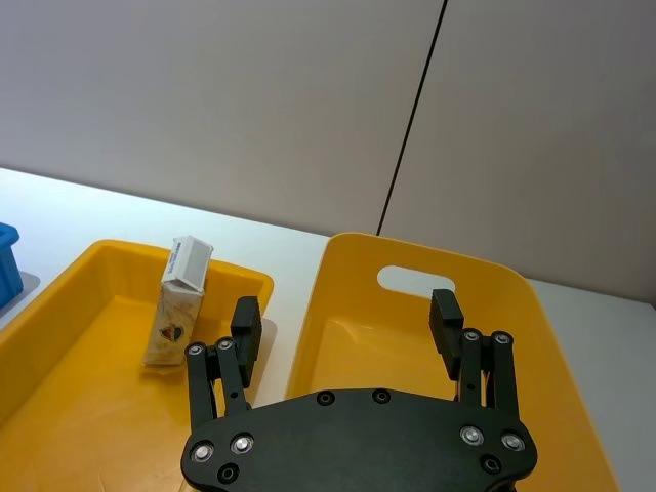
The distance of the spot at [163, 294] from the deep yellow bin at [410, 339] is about 26.8 cm.
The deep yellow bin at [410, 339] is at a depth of 45.1 cm.
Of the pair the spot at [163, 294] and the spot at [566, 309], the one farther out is the spot at [566, 309].
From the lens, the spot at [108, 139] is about 53.3 cm away.
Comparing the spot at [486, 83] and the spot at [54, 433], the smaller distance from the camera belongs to the spot at [54, 433].
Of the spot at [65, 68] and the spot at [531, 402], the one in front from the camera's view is the spot at [531, 402].
